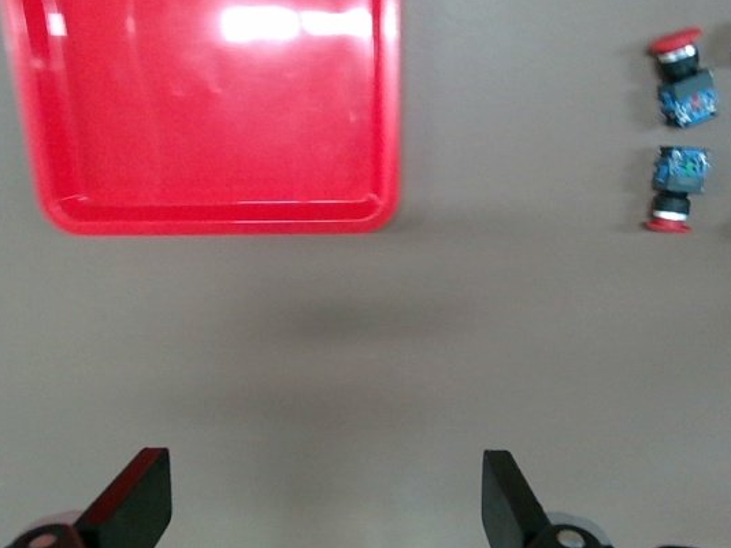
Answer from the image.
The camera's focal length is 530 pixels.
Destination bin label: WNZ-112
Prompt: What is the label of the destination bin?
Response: The destination bin label is WNZ-112.

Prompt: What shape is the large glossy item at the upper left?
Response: Rectangular with rounded corners

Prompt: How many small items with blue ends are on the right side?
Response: Two

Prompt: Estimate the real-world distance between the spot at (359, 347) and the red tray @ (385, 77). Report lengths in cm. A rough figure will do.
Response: 27

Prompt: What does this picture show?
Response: A shiny red tray and two small red-capped components with blue ends lie on a plain grey surface, with dark gripper fingers at the bottom edge.

